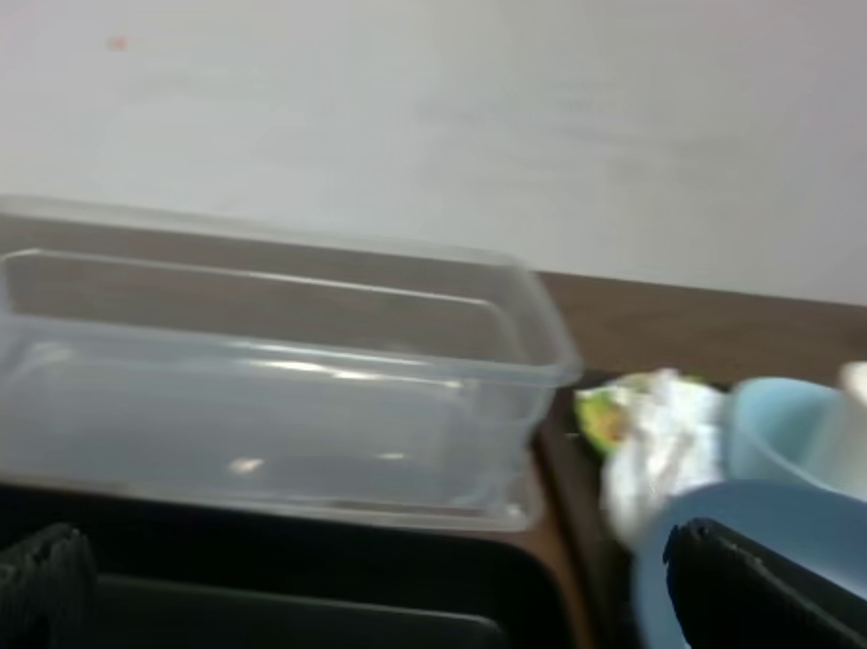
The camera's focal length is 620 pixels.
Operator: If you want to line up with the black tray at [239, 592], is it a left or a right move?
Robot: left
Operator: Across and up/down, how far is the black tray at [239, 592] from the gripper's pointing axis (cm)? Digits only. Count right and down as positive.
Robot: (-6.3, 15.6)
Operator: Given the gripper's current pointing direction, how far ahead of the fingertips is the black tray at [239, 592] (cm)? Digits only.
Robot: 13.0
